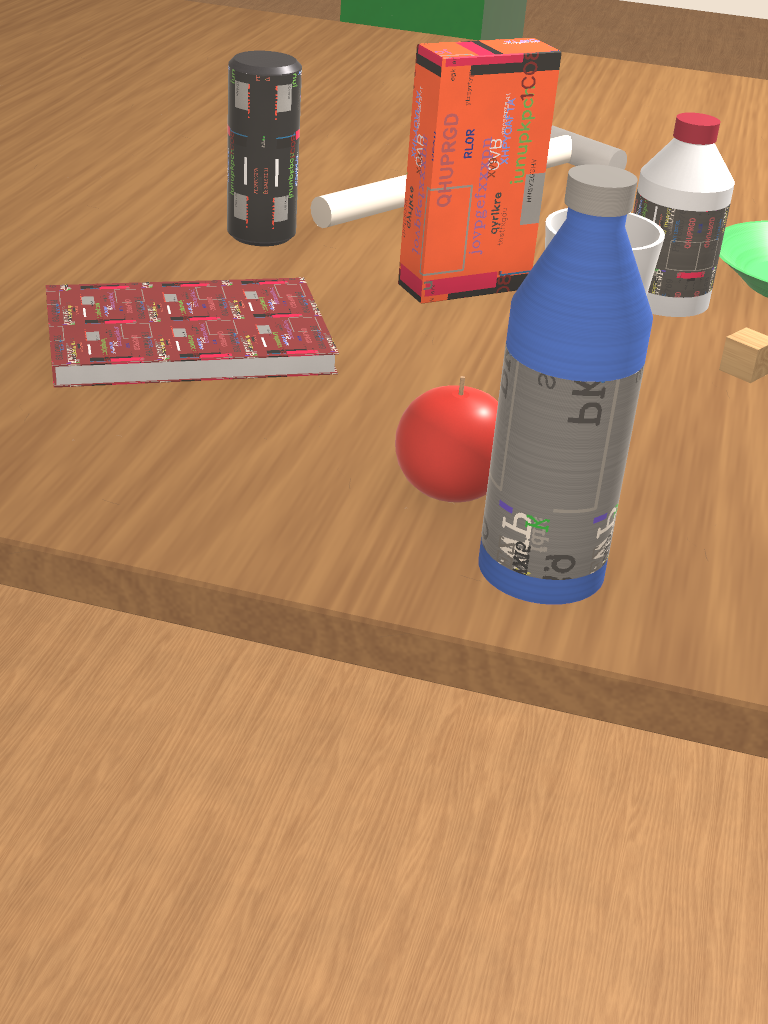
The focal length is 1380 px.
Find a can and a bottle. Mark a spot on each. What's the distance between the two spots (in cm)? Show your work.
Can: pixel (263, 147), depth ~ 100.2 cm
Bottle: pixel (686, 214), depth ~ 94.7 cm
Gap across the image ~ 30.1 cm
Depth gap = 100.2 - 94.7 = 5.5 cm
Straight-line distance = sqrt(gap across the image**2 + depth gap**2) = sqrt(30.1**2 + 5.5**2) = 30.6 cm
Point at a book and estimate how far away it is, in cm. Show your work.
Position in the image: (186, 332)
Edge pixels: (49, 336), (325, 324)
Size in pixels = sqrt((325 - 49)**2 + (336 - 324)**2) = 276 px
Real size ~ 17.6 cm
Distance = focal length * real size / size in pixels = 1380 * 17.6 / 276 = 88.0 cm
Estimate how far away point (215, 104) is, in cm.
134.5
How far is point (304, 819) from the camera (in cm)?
148.4
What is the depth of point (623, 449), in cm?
64.9
